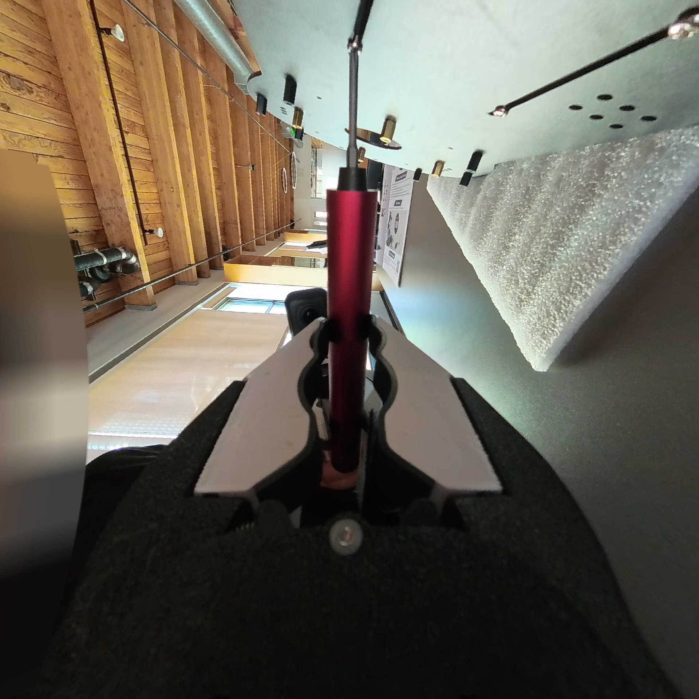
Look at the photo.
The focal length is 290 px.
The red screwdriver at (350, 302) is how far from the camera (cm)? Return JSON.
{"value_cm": 12.8}

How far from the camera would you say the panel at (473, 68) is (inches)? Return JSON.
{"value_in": 3.4}

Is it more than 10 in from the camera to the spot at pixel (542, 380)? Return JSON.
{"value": false}

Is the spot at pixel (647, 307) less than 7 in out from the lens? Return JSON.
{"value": true}

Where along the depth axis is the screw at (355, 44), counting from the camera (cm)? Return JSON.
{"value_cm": 9.0}

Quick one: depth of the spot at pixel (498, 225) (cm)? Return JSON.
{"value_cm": 18.2}

